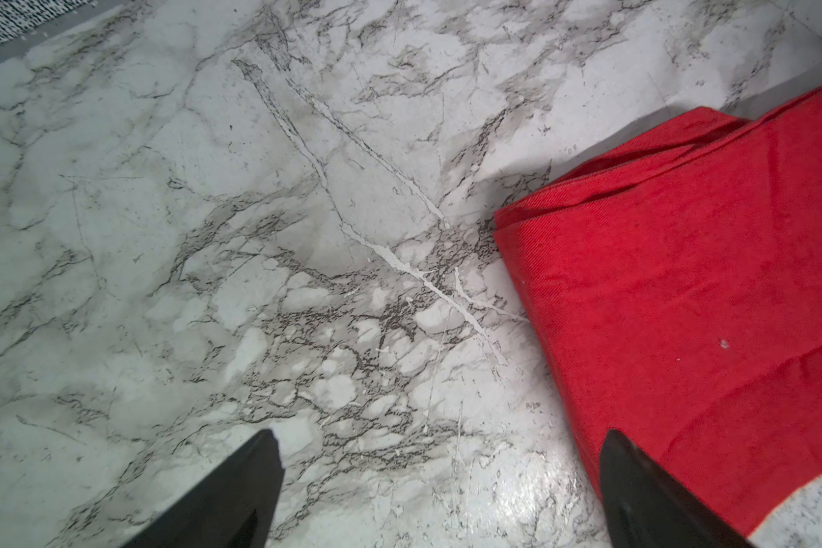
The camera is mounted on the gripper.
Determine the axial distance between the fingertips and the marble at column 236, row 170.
about 18.8 cm
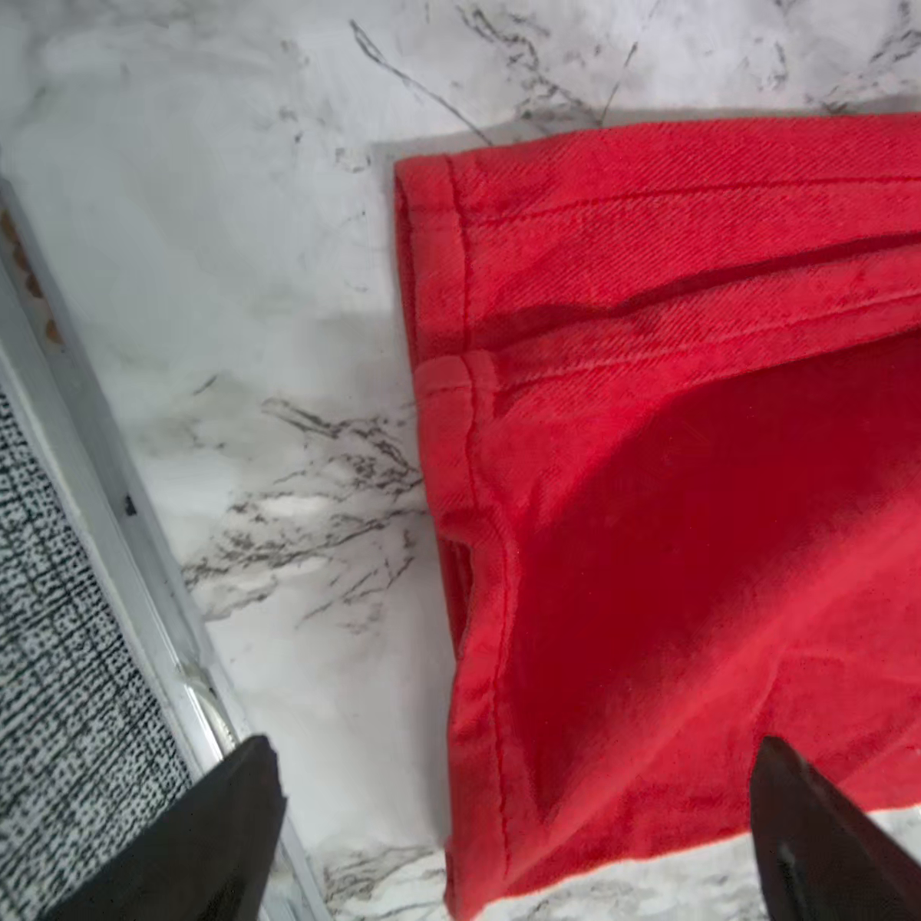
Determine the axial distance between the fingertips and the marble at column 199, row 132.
about 8.3 cm
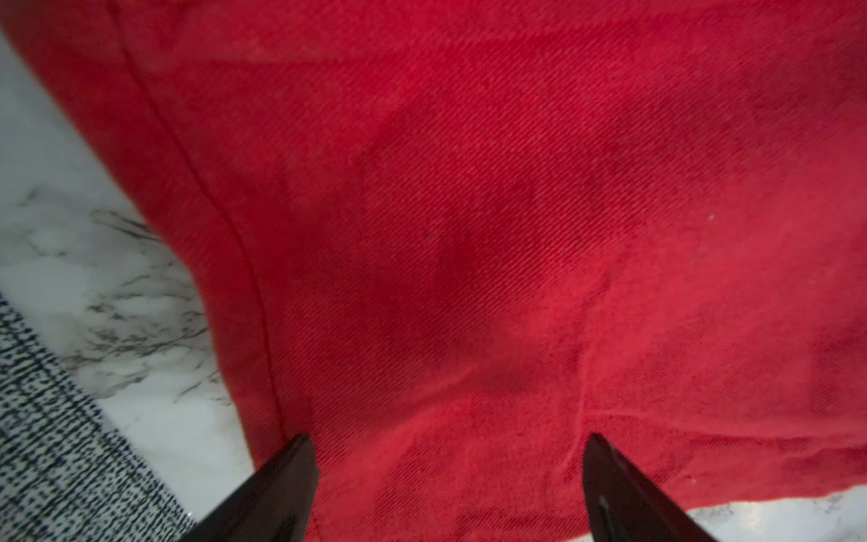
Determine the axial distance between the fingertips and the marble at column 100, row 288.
about 2.0 cm
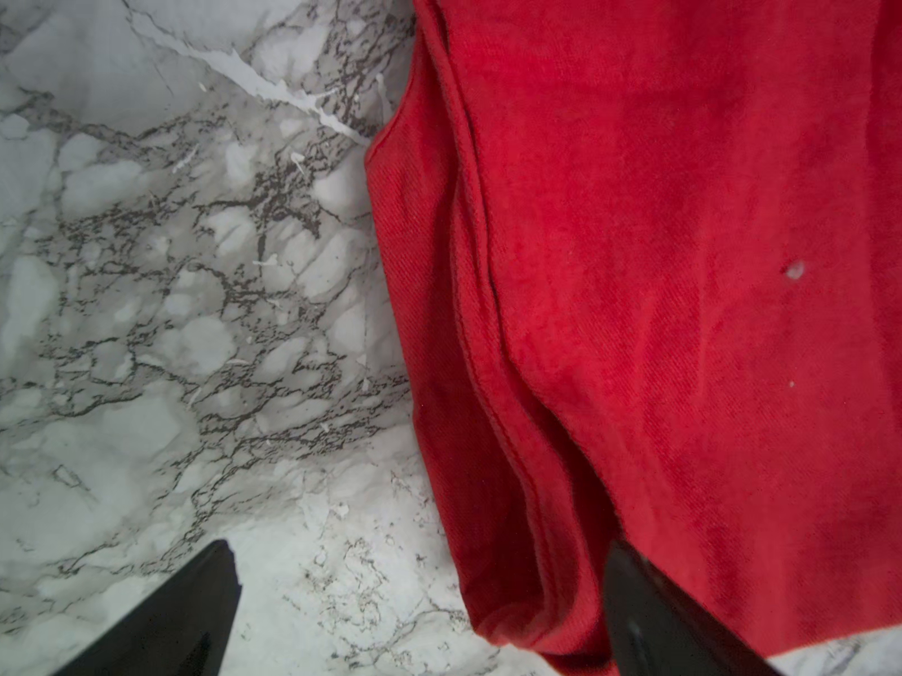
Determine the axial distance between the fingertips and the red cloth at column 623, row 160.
about 8.0 cm
